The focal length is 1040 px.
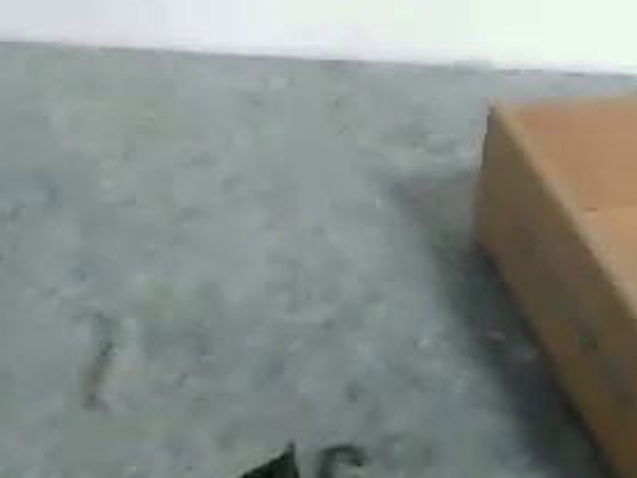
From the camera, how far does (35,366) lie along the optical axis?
309 millimetres

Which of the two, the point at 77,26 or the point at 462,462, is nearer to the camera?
the point at 462,462

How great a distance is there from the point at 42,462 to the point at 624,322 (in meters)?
0.159

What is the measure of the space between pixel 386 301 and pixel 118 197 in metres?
0.106

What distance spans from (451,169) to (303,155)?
5.7 cm

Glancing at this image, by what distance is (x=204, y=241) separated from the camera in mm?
358

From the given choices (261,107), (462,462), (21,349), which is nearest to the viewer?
(462,462)

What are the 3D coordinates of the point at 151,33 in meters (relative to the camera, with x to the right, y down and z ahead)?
(-0.071, -0.087, 0.457)

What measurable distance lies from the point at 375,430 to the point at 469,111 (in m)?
0.181

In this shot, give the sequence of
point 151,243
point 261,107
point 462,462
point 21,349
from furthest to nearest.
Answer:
point 261,107 > point 151,243 > point 21,349 > point 462,462

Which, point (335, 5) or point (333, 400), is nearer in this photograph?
point (333, 400)

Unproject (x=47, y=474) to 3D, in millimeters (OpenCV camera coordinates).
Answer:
(-72, 63, 277)

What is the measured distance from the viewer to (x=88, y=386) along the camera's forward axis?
0.303m

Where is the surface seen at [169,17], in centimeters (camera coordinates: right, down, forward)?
(-6.3, -9.3, 45.3)

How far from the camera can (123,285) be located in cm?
33.9

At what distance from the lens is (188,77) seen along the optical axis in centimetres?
44.4

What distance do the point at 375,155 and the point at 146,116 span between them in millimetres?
92

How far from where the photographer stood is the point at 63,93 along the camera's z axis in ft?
1.405

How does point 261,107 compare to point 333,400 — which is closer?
point 333,400

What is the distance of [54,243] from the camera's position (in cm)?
35.4

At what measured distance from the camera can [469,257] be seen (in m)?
0.356

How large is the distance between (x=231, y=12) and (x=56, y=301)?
172mm

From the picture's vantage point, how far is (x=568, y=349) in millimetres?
300
